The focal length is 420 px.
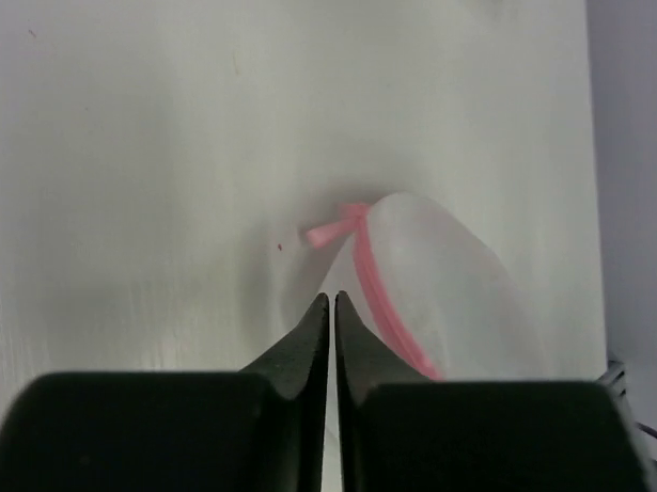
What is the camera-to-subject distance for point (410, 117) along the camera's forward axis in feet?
1.01

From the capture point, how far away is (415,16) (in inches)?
12.54

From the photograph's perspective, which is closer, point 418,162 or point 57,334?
point 57,334

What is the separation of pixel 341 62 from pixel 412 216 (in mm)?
109

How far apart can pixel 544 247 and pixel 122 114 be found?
0.44 metres

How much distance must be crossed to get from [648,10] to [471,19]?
404 mm

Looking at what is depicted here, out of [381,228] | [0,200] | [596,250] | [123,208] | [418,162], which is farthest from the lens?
[596,250]

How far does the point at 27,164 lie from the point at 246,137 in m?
0.10

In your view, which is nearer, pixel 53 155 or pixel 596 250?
pixel 53 155

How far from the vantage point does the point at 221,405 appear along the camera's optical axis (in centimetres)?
3.3

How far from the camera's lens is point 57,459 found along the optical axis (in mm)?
30

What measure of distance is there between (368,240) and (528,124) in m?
0.31

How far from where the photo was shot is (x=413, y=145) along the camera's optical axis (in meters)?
0.31

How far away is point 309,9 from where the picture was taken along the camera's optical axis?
0.813ft

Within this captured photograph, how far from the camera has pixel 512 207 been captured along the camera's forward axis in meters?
0.41

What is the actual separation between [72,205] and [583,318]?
0.58m

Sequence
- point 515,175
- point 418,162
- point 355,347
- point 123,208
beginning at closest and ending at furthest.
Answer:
1. point 355,347
2. point 123,208
3. point 418,162
4. point 515,175

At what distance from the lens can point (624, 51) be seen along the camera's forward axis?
0.61 meters

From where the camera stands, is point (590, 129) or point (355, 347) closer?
point (355, 347)

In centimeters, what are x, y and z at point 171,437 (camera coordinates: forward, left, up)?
(3.1, 1.2, -1.4)

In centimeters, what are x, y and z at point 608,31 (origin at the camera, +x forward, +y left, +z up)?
(61.7, -41.8, 32.1)

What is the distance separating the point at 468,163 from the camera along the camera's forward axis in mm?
360

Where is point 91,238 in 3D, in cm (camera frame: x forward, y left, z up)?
(16.7, 9.4, 0.3)
